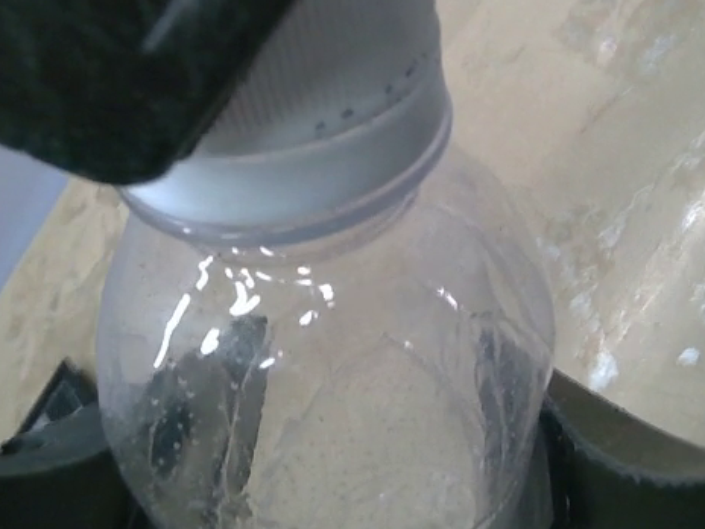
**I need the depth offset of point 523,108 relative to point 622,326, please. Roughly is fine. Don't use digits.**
Seven centimetres

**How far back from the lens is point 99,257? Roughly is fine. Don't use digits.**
Sixty-one centimetres

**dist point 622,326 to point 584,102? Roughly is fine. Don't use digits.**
Fifteen centimetres

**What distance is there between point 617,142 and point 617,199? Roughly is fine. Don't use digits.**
Four centimetres

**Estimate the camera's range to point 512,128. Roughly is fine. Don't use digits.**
Forty centimetres

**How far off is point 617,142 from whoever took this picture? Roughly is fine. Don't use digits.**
Thirty-five centimetres

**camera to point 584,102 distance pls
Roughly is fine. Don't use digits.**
Thirty-seven centimetres

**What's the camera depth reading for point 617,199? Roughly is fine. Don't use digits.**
Thirty-five centimetres

